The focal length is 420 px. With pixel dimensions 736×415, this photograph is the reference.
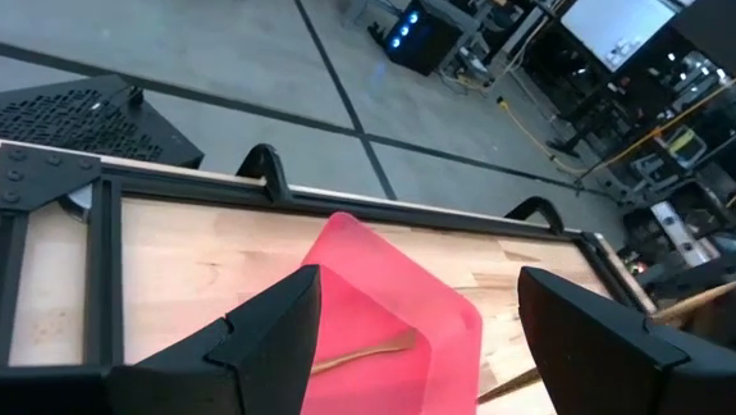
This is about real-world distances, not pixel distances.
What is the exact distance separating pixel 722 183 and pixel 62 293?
4470 mm

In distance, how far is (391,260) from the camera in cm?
39.2

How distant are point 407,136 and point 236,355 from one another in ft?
7.993

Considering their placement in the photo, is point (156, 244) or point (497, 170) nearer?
point (156, 244)

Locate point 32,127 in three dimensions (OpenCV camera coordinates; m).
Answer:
(-0.492, -0.117, 0.620)

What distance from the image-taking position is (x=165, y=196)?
359mm

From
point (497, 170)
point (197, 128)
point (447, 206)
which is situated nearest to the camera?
point (197, 128)

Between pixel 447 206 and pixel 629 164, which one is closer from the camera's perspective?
pixel 447 206

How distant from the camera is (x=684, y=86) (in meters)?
3.373

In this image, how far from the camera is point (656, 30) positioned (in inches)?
133.47

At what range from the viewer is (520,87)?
4.414 metres

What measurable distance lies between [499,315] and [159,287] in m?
0.411

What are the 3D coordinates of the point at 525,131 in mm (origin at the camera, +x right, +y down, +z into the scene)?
(1466, -707, 3808)

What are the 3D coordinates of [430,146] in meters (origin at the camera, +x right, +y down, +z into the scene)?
(0.383, -0.369, 2.520)

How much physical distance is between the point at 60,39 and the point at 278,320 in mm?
1833

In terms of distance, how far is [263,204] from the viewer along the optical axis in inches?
16.28

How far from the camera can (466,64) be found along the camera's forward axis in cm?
359.0

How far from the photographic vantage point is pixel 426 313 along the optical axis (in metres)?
0.412

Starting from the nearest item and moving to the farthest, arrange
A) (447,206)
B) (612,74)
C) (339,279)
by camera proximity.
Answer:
(339,279) < (447,206) < (612,74)

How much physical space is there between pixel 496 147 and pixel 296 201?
9.608 feet

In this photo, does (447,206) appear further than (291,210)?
Yes

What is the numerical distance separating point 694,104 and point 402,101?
2585 millimetres

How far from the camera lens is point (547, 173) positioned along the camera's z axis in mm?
3432
